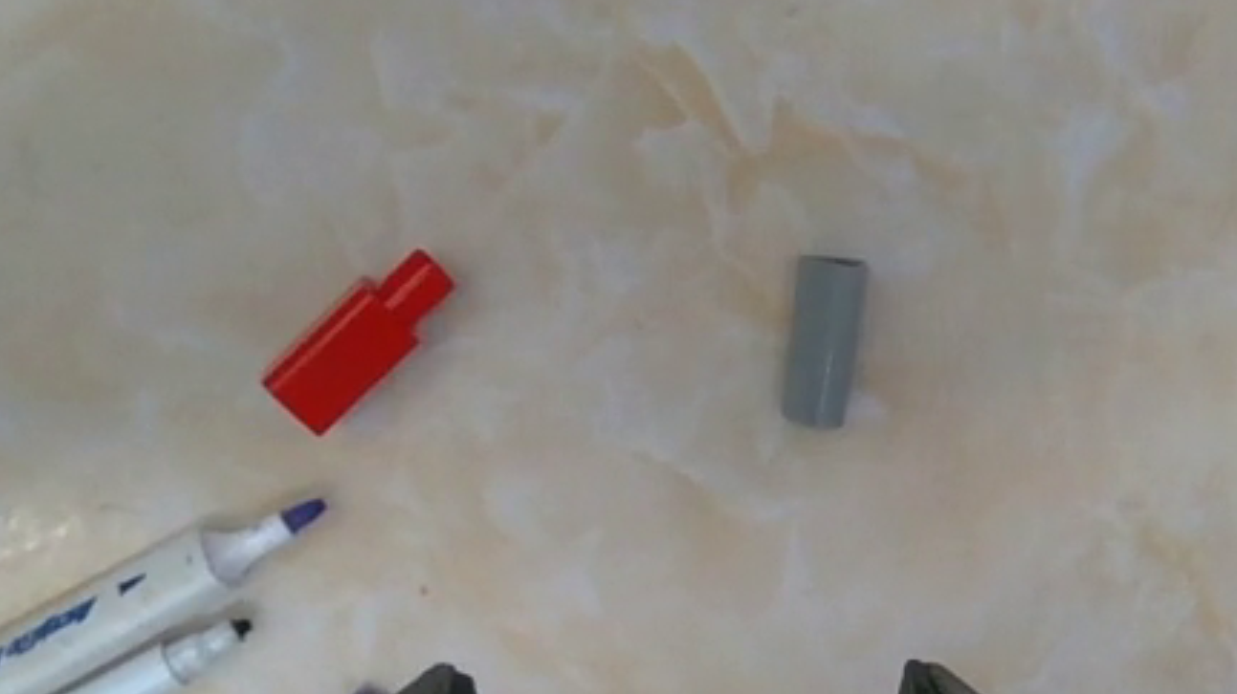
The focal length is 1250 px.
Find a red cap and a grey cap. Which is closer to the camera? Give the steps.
Red cap: pixel (342, 357), depth ≈ 20.2 cm
Grey cap: pixel (825, 328), depth ≈ 22.7 cm
Comparison: 20.2 < 22.7
Closer: red cap
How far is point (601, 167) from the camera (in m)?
0.21
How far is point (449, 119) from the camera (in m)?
0.20
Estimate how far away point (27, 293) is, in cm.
19.6
